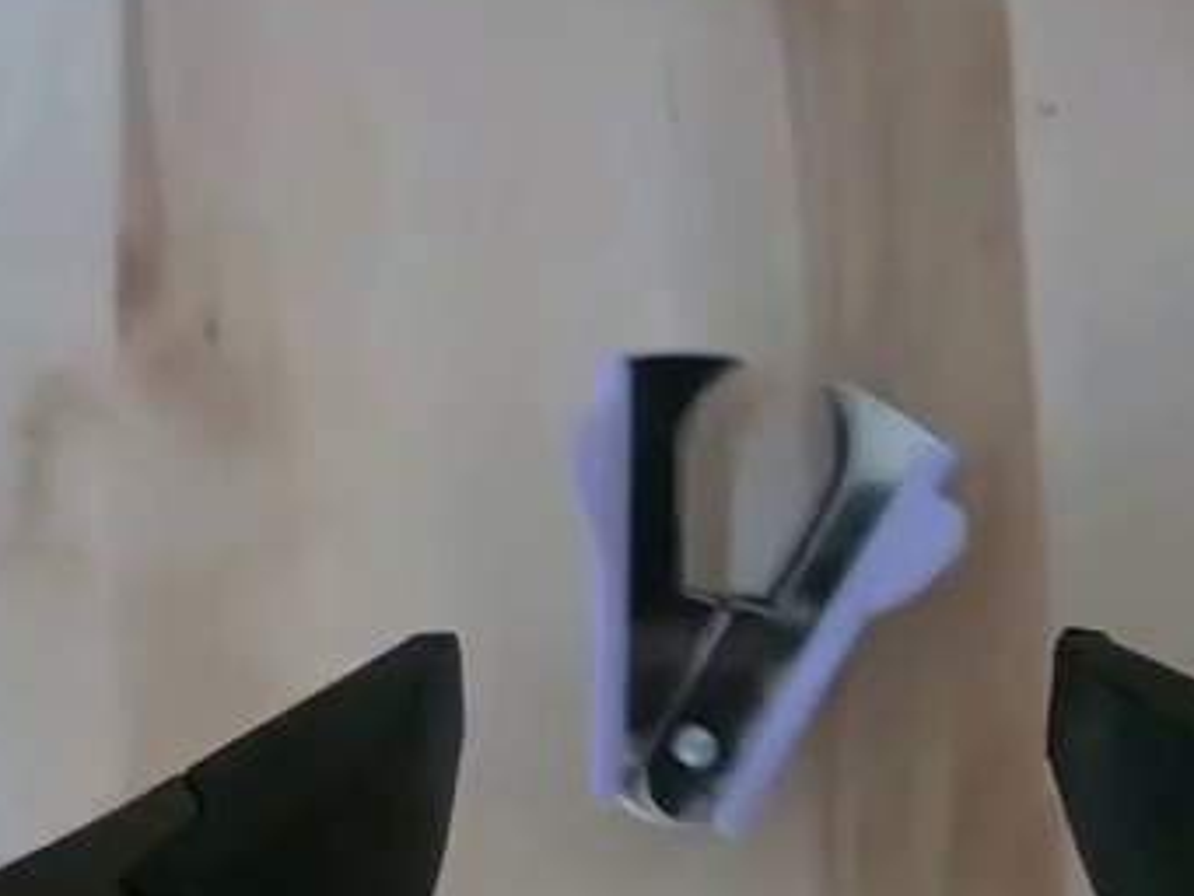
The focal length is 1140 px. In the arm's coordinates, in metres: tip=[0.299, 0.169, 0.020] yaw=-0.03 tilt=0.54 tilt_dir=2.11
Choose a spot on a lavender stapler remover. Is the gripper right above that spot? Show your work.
Lavender stapler remover: at (737, 600)
Spot straight below the gripper: (805, 666)
Gap right in the picture ~ -0.009 m
Gap up in the picture ~ 0.007 m
Picture right, in the arm's axes = (cos(yaw), sin(yaw)) = (cos(-0.03), sin(-0.03)) = (1.000, -0.030)
Picture up, in the arm's axes = (-sin(yaw), cos(yaw)) = (0.030, 1.000)
Move = gap right * picture right + gap up * picture up = -0.009 * (1.000, -0.030) + 0.007 * (0.030, 1.000) = (-0.009, 0.007) m
Goal = tip + move = (0.299, 0.169) + (-0.009, 0.007) = (0.290, 0.176) m
Distance to move = sqrt((-0.009)**2 + 0.007**2) = 0.011 m
Lined up (within 0.02 m)? 0.011 < 0.02, so yes
